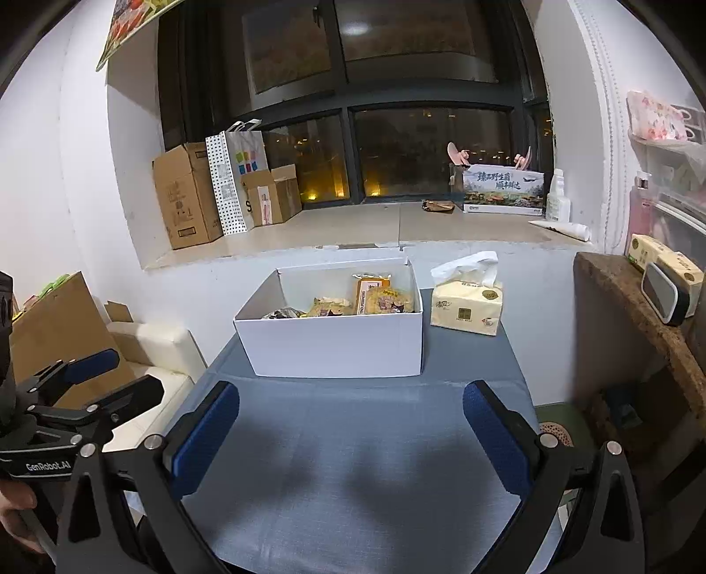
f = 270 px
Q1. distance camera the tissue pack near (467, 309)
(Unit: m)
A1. It's roughly 0.458 m from the lens.

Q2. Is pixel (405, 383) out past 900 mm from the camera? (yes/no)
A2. no

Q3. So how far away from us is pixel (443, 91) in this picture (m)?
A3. The camera is 0.754 m from pixel (443, 91).

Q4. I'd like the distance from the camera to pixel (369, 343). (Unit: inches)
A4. About 15.2 in from the camera.

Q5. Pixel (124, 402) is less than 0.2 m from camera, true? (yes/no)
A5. yes

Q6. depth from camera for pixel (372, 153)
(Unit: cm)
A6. Close to 98.5 cm.

